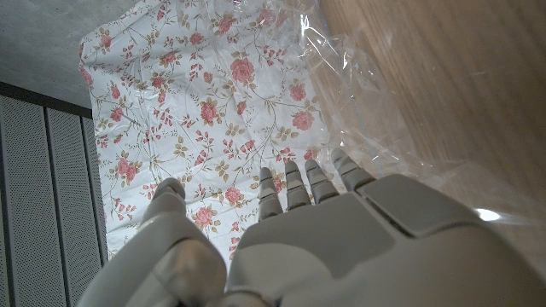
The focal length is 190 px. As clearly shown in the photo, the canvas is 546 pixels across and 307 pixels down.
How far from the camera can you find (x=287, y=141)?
1.946 feet

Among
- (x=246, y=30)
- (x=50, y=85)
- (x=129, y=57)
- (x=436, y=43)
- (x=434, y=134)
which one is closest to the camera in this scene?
(x=436, y=43)

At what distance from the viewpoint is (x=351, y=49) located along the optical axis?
0.794 ft

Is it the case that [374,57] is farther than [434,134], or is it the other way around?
[374,57]

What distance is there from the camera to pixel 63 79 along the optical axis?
1.188 metres

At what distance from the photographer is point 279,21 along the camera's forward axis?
655mm

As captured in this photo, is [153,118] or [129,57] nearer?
[153,118]

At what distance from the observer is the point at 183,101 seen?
0.686m

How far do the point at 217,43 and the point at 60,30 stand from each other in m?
0.879

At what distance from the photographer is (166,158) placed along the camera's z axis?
0.684 metres

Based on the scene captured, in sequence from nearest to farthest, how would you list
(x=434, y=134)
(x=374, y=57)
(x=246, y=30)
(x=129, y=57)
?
(x=434, y=134) < (x=374, y=57) < (x=246, y=30) < (x=129, y=57)

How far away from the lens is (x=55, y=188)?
1168mm

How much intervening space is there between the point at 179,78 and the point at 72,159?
1203 millimetres

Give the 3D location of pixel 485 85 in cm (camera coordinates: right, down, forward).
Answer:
(11.4, -3.5, 10.0)

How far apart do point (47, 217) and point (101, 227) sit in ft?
0.990

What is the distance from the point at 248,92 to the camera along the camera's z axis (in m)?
0.656

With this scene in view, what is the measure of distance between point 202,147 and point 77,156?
4.239ft

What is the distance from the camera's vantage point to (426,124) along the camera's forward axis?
15.2 cm

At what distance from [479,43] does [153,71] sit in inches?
34.93

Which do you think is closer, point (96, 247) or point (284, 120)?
point (284, 120)

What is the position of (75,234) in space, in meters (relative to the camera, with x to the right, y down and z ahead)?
(-1.211, 0.437, 1.190)

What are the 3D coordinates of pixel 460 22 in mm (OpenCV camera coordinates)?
(104, -68, 103)

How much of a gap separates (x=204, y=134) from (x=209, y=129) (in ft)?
0.082
